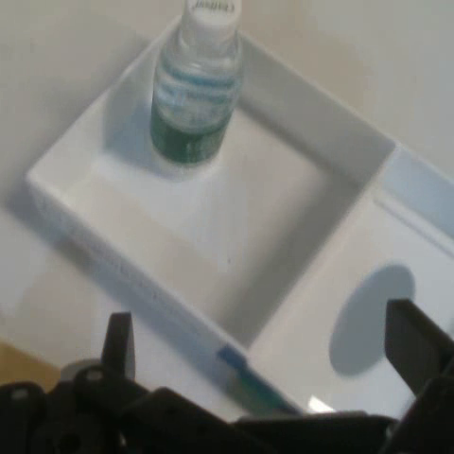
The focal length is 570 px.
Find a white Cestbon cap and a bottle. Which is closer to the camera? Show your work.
White Cestbon cap: pixel (211, 21), depth ≈ 31.6 cm
Bottle: pixel (199, 68), depth ≈ 35.2 cm
Depths: 31.6 < 35.2
Closer to the camera: white Cestbon cap
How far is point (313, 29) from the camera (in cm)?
54.9
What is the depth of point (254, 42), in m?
0.497
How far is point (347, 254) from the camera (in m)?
0.402
